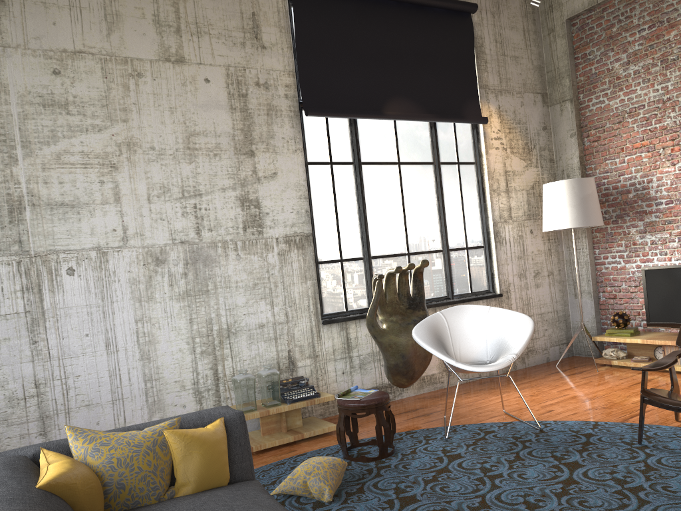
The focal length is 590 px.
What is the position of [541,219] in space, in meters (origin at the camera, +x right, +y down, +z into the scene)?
(2.63, -0.72, 7.70)

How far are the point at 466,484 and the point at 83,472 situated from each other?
2455 millimetres

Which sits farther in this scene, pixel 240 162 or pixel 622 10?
pixel 622 10

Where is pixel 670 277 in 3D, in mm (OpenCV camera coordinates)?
(3606, 28, 6438)

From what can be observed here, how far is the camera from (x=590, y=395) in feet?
18.9

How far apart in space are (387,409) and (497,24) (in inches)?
210

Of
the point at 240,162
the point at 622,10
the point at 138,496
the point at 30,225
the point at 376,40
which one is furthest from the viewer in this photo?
the point at 622,10

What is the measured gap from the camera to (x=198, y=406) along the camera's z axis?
17.5 ft

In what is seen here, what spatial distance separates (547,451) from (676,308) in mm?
3155

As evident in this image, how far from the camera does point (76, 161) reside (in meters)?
4.90

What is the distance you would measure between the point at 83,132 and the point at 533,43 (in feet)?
19.0

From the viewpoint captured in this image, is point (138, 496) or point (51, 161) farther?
point (51, 161)

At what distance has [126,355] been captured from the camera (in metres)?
5.03

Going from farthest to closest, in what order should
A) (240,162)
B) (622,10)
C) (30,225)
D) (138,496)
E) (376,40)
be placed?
(622,10) → (376,40) → (240,162) → (30,225) → (138,496)

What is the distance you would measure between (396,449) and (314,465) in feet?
3.30

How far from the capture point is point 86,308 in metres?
4.89

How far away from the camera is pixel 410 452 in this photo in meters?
4.59

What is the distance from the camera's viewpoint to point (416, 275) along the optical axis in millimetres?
5997

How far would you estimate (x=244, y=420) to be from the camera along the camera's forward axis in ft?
9.83

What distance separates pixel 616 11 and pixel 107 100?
5.89 meters

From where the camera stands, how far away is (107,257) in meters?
4.99

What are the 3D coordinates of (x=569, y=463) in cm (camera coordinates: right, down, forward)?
(156, 129, 402)

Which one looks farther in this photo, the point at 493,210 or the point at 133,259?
the point at 493,210
